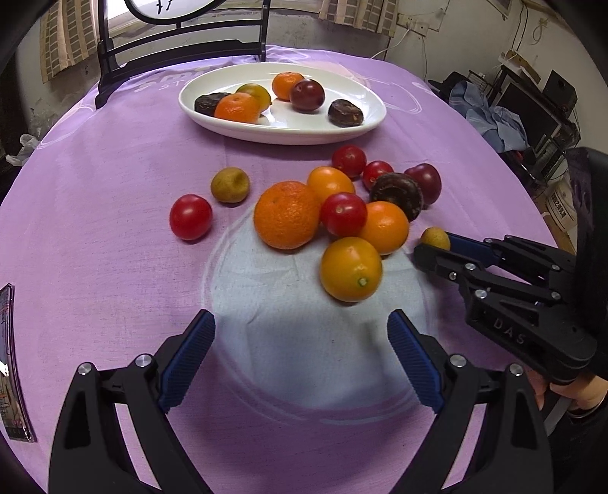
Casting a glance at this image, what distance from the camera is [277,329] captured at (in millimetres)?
128

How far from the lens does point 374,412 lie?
0.11m

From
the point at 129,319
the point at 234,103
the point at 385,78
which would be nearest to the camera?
the point at 129,319

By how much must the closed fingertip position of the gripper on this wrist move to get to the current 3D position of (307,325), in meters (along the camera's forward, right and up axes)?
(0.001, 0.004, -0.009)

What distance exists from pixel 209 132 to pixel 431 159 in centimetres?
26.8

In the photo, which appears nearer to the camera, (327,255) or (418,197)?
(327,255)

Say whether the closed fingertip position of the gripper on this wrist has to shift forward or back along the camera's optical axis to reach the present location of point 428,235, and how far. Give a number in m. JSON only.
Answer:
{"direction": "forward", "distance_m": 0.024}

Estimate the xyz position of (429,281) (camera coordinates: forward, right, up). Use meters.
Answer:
(0.159, 0.098, -0.024)

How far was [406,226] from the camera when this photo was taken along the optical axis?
0.14 m

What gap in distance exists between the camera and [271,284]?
0.467ft

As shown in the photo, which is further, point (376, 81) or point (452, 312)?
point (376, 81)

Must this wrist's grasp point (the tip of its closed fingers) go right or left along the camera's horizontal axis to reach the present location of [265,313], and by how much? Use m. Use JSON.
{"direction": "left", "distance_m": 0.020}

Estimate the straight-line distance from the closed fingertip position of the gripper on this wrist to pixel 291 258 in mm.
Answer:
37

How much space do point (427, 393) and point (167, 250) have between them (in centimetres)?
16.7

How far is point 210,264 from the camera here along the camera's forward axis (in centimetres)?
14.3

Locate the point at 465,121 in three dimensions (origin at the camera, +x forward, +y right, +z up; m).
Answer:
(0.379, 0.382, 0.299)

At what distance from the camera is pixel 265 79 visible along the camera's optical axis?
0.960 feet

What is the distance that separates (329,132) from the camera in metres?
0.18

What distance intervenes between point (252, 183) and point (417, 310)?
0.518 feet

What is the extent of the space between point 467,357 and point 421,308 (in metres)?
0.06

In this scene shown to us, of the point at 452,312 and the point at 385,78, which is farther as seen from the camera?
the point at 385,78

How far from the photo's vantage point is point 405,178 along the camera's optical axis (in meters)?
0.16

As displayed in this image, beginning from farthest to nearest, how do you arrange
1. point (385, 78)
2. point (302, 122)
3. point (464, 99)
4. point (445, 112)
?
point (464, 99) → point (385, 78) → point (445, 112) → point (302, 122)

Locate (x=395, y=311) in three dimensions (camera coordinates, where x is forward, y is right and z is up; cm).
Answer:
(10.4, 4.6, -3.0)

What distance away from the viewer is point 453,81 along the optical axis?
751 mm

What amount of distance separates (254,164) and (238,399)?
7.08 inches

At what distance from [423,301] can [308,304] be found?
84 millimetres
